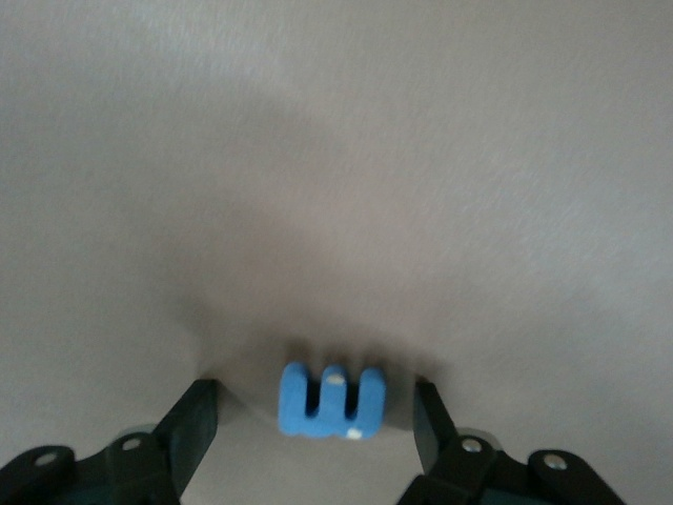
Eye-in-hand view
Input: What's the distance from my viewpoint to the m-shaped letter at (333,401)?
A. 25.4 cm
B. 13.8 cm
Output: B.
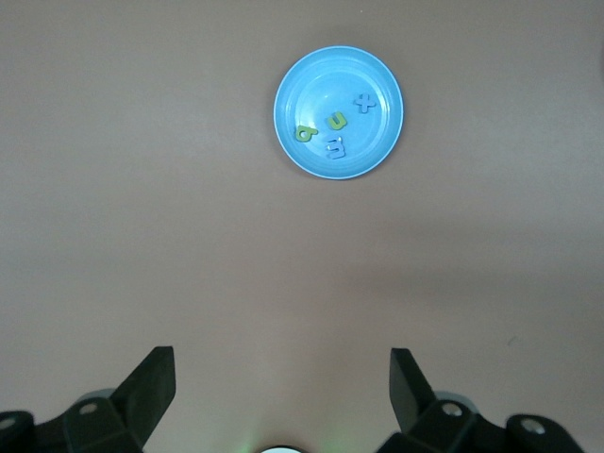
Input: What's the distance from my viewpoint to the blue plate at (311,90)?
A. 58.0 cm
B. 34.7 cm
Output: A.
